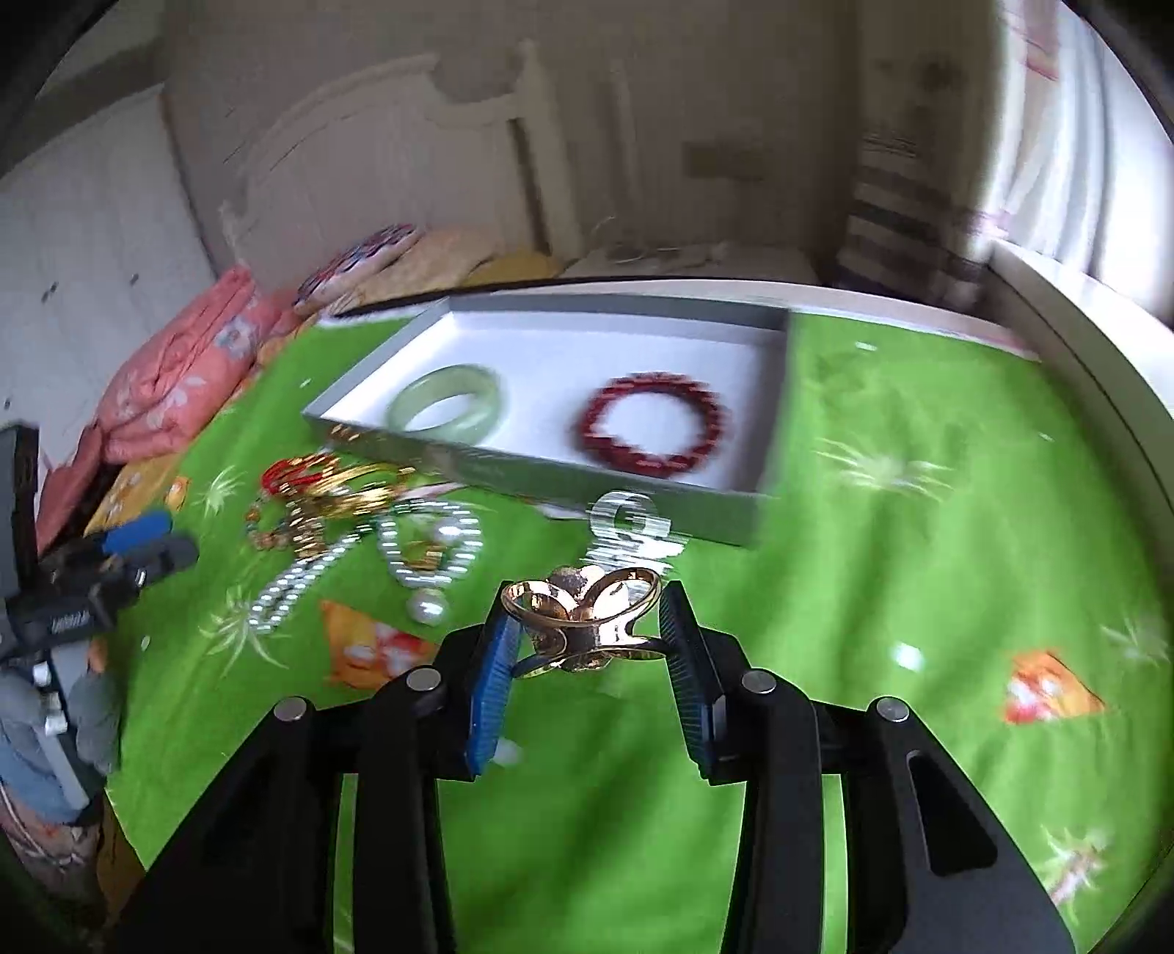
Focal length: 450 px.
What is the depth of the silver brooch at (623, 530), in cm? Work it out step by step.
Physical span ≈ 4.1 cm
Opposite edges: (589, 525), (685, 539)
Span in the image = √((685 − 589)² + (539 − 525)²) = 97 px
Depth = focal length × physical span ÷ span in the image = 450 × 4.1 ÷ 97 = 19.0 cm
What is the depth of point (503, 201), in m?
0.945
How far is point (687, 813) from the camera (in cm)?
10.8
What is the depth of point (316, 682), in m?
0.156
